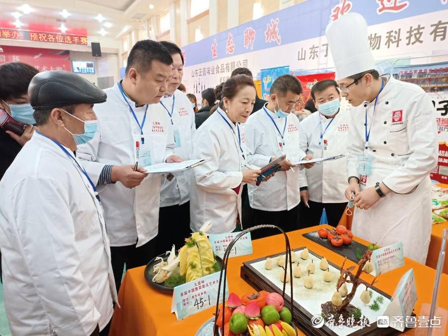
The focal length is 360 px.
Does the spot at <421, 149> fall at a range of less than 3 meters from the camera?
Yes

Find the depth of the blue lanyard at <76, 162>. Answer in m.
The distance from the camera to the blue lanyard at <76, 162> is 1.24 meters.

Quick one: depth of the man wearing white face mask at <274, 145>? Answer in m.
The camera's distance to the man wearing white face mask at <274, 145> comes out to 2.33 meters.

